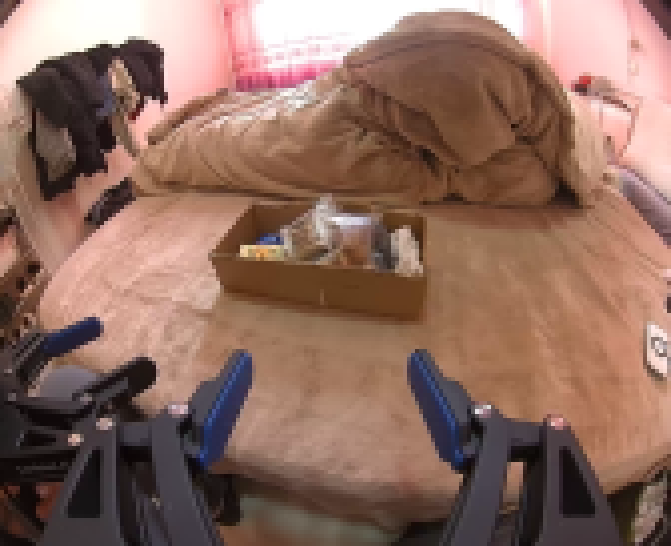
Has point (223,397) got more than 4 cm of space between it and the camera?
yes

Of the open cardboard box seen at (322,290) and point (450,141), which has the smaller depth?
the open cardboard box seen at (322,290)

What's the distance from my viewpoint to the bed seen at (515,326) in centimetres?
27.1 cm

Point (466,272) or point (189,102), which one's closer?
point (466,272)

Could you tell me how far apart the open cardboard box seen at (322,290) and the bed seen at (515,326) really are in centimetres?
23.2 cm

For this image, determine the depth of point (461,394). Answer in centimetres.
8.4 cm

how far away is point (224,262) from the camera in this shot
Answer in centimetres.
31.1 cm

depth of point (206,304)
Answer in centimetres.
33.7 cm

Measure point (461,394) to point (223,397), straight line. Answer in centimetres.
8.4 cm

